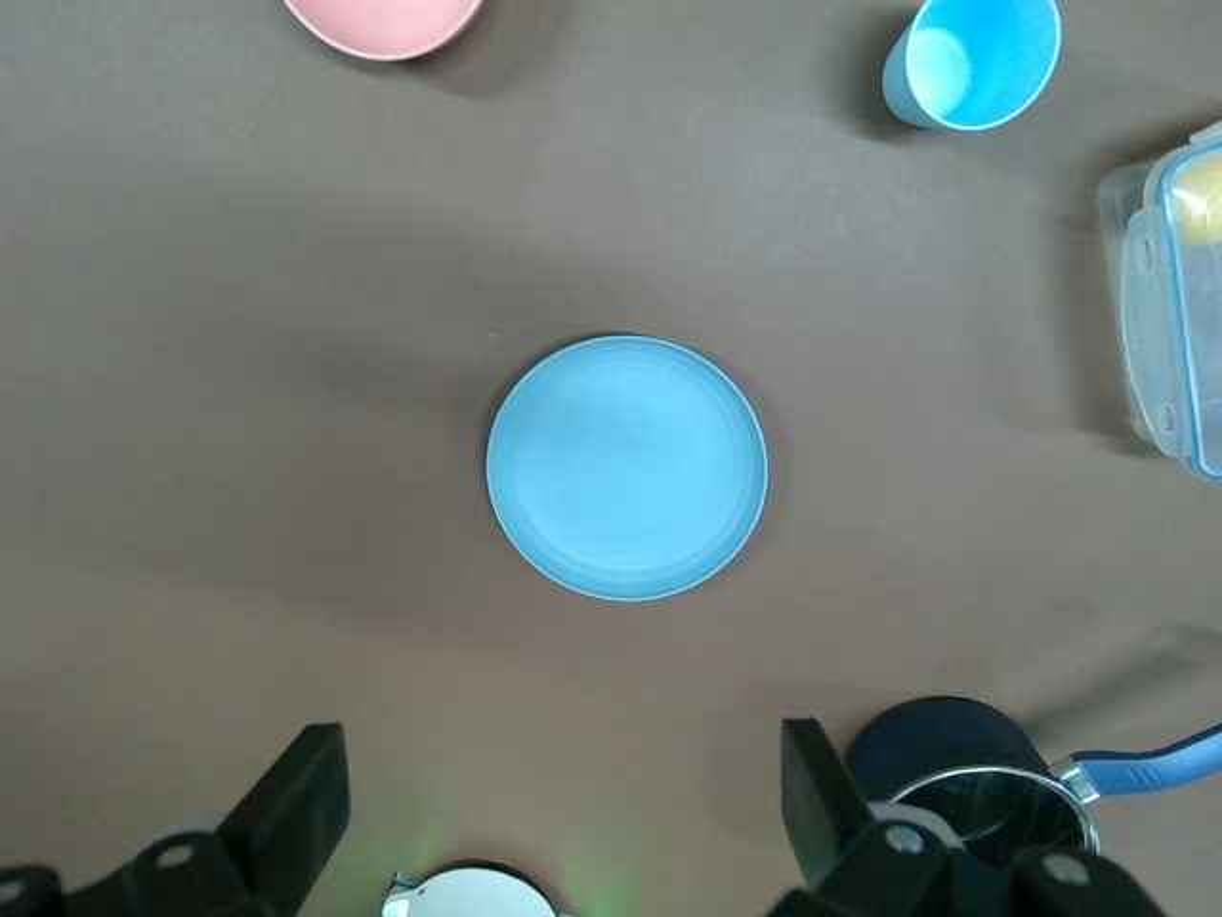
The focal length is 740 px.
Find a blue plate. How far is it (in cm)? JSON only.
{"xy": [625, 467], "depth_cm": 54.1}
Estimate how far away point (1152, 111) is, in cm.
45.0
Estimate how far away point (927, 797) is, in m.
0.58
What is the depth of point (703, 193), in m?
0.48
